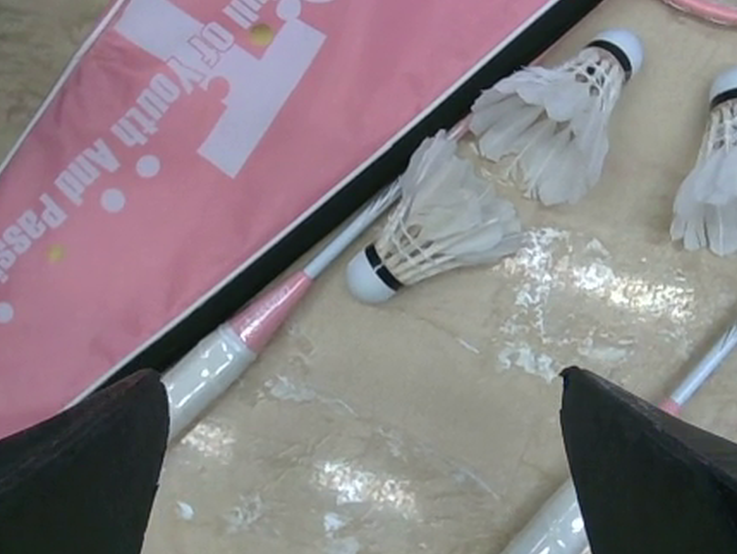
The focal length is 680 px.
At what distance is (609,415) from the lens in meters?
0.118

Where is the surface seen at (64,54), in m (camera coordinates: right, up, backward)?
(-0.164, 0.120, -0.367)

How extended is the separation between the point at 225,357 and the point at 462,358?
11.6cm

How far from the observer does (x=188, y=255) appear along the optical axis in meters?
0.332

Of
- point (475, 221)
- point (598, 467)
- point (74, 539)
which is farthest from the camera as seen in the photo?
point (475, 221)

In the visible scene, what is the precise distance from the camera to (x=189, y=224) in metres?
0.334

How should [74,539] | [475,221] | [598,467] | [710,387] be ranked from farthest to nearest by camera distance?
1. [710,387]
2. [475,221]
3. [598,467]
4. [74,539]

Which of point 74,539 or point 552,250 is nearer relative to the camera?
point 74,539

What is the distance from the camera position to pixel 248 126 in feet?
1.100

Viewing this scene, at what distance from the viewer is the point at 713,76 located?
331 mm

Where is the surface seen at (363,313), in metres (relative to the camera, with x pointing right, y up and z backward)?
(-0.003, -0.019, -0.341)

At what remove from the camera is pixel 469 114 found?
328mm

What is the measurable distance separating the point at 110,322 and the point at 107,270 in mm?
25

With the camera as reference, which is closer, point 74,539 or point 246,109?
point 74,539

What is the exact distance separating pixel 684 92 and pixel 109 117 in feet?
0.937

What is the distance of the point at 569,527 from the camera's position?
0.999ft

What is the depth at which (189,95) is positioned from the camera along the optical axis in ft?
1.118

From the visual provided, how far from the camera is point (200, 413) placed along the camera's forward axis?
338 mm

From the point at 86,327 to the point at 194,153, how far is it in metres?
0.101

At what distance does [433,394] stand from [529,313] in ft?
0.203

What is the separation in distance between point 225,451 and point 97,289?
103mm

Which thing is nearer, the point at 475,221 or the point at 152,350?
the point at 475,221

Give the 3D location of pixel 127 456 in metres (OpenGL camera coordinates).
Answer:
(-0.044, -0.033, -0.122)
